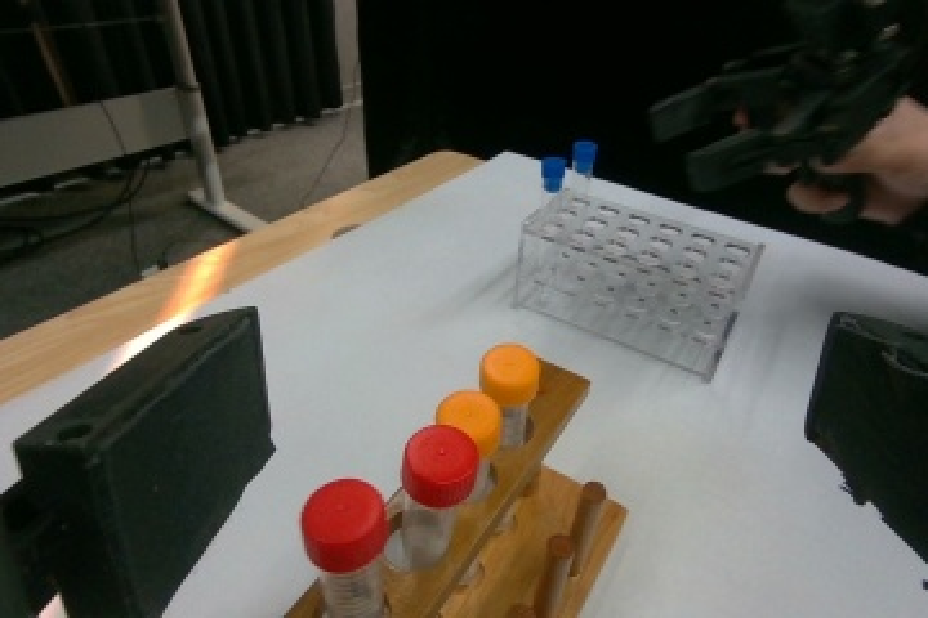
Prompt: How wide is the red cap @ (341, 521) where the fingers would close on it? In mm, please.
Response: 21 mm

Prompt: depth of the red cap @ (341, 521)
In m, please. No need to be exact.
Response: 0.14 m

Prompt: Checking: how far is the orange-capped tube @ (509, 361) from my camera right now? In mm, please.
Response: 195 mm

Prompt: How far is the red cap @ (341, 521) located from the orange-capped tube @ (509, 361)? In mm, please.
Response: 81 mm

